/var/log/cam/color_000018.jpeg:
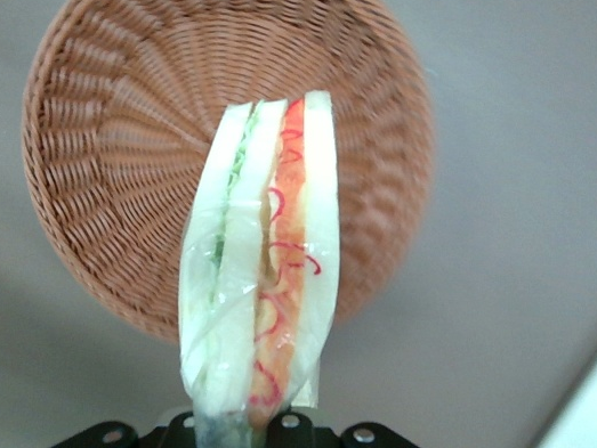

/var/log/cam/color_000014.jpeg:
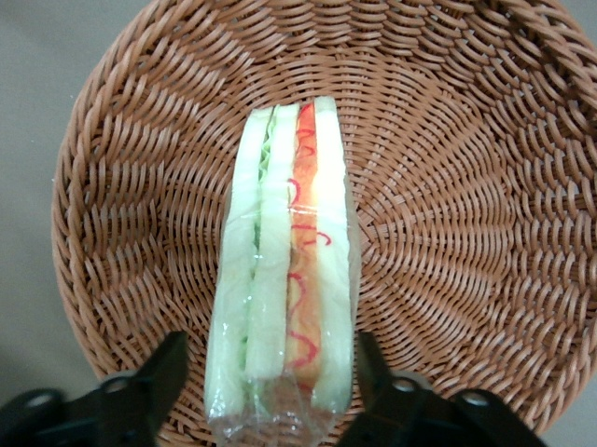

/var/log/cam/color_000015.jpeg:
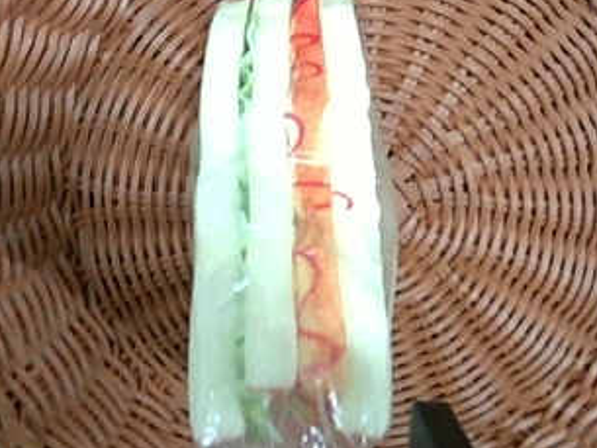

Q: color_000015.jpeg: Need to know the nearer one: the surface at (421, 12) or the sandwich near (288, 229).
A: Looks like the sandwich near (288, 229).
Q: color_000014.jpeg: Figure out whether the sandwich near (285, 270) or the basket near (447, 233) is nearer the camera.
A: the sandwich
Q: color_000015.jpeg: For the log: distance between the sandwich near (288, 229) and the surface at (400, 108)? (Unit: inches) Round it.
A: It comes to 4 inches.
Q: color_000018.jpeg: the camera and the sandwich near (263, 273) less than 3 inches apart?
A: nope
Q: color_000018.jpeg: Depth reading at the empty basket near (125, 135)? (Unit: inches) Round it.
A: 14 inches or so.
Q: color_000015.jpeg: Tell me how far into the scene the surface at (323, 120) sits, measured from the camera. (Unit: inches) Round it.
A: Depth: 9 inches.
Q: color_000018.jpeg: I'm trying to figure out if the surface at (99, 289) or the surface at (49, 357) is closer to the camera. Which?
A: The surface at (99, 289), by the look of it.
